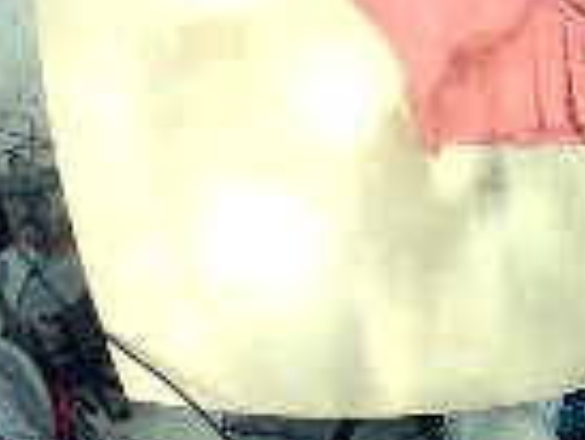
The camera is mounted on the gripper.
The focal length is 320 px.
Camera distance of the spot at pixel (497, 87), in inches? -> 7.8 inches.
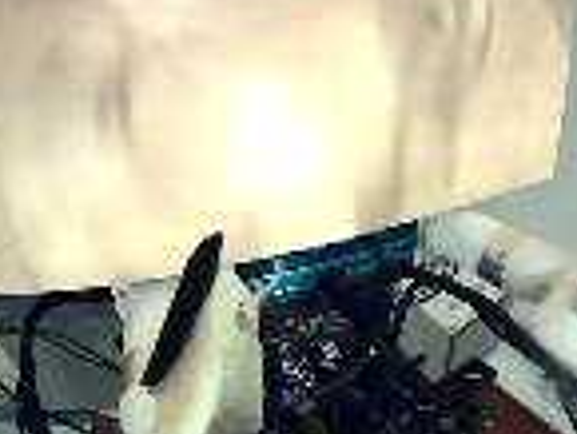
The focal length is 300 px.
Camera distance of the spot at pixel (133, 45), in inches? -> 8.8 inches.
